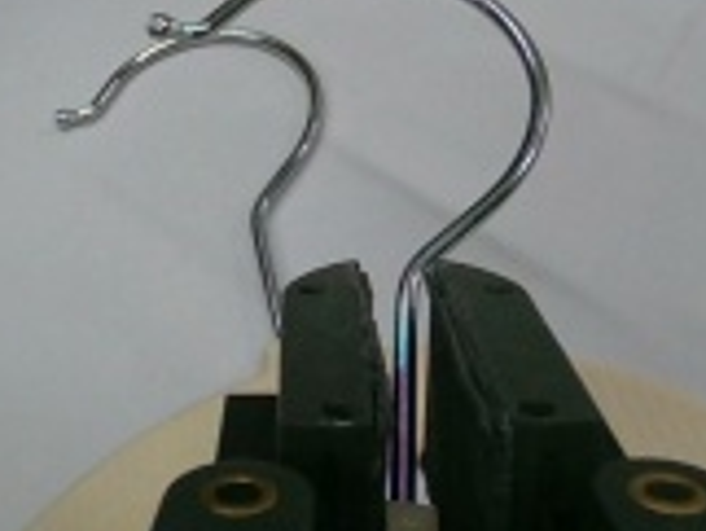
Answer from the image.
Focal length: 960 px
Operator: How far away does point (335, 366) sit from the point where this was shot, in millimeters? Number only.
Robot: 88
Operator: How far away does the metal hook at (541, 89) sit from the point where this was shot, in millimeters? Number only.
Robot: 177
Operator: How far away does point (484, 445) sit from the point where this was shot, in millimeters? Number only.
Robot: 80
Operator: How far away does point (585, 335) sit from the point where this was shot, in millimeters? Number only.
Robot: 149
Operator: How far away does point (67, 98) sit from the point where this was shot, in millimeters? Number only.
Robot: 192
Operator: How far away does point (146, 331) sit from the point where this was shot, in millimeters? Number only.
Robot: 160
